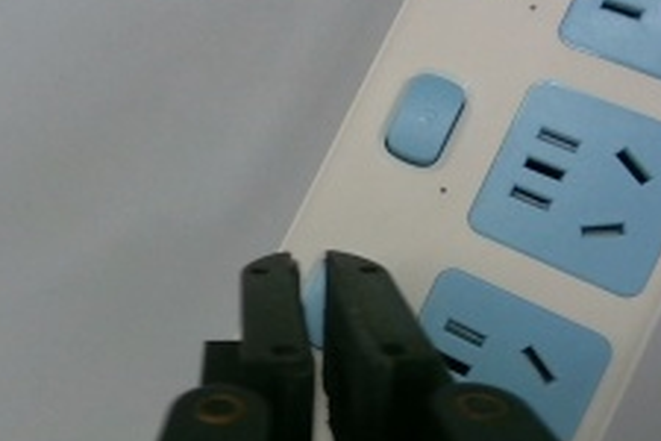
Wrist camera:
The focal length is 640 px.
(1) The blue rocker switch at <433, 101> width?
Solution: 1.2 centimetres
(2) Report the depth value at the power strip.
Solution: 12.4 centimetres
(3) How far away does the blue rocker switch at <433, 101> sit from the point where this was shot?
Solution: 12.9 centimetres
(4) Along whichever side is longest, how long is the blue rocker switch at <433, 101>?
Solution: 1.8 centimetres
